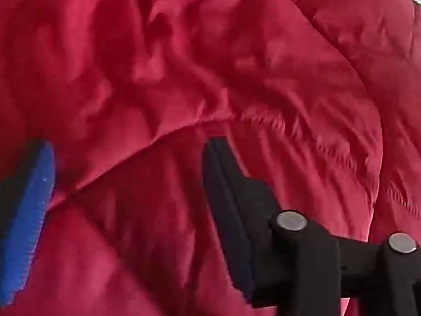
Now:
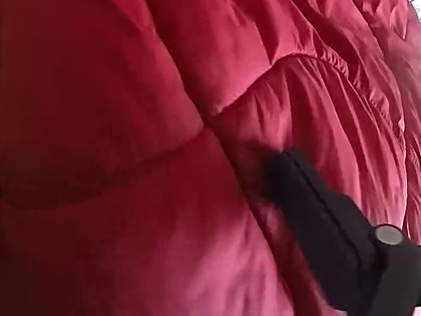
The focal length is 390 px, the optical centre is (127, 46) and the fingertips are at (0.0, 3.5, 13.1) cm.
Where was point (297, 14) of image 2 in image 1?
[206, 84]
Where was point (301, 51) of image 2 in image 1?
[207, 114]
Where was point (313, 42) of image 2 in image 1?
[228, 105]
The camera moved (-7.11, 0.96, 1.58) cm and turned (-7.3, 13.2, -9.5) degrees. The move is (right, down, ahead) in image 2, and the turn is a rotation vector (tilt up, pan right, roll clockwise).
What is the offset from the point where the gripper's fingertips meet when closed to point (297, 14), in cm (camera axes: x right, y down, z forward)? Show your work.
Same point in image 1: (206, 84)
Lens distortion: noticeable, but triangulation still works here
Without the rotation = (206, 84) rotated by (7.3, -13.2, 9.5) degrees = (112, 39)
Disparity in x = 112 - 297 = -185 px
Pixels from centre = 112 - 127 = -15 px
Depth = (focal length × move right - pixels from centre × move ahead) / disparity = (390 × (-7.11) - (-15) × 1.58) / (-185) = (-2772.9 - (-23.7)) / (-185) = -2749.2 / (-185) = 14.9 cm
Right of the camera ≈ 7.0 cm
Down from the camera ≈ -1.3 cm
From the fingertips = (right, down, depth) - fingertips = (7.0, -1.3, 14.9) - (0.0, 3.5, 13.1) = (7.0, -4.8, 1.8) cm
Is that point where the fingertips would close? no
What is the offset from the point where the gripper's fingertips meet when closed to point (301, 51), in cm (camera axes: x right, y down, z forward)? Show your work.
Same point in image 1: (207, 114)
Lens distortion: noticeable, but triangulation still works here
Without the rotation = (207, 114) rotated by (7.3, -13.2, 9.5) degrees = (108, 67)
Disparity in x = 108 - 301 = -193 px
Pixels from centre = 108 - 127 = -19 px
Depth = (focal length × move right - pixels from centre × move ahead) / disparity = (390 × (-7.11) - (-19) × 1.58) / (-193) = (-2772.9 - (-30.02)) / (-193) = -2742.88 / (-193) = 14.2 cm
Right of the camera ≈ 6.8 cm
Down from the camera ≈ 0.2 cm
From the fingertips = (right, down, depth) - fingertips = (6.8, 0.2, 14.2) - (0.0, 3.5, 13.1) = (6.8, -3.3, 1.1) cm
Is that point where the fingertips would close? no
